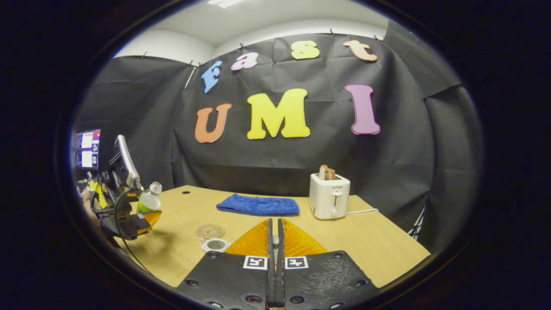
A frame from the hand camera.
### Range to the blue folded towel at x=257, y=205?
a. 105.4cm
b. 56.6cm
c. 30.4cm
b

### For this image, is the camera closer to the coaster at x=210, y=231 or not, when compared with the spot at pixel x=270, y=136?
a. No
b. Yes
b

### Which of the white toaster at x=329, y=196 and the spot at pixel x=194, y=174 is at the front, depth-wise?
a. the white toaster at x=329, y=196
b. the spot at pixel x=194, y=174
a

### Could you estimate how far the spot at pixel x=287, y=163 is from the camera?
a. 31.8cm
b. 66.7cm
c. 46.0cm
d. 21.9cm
b

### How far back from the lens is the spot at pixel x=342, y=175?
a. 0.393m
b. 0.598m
b

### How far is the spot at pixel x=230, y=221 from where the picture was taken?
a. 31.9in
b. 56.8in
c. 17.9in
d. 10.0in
c

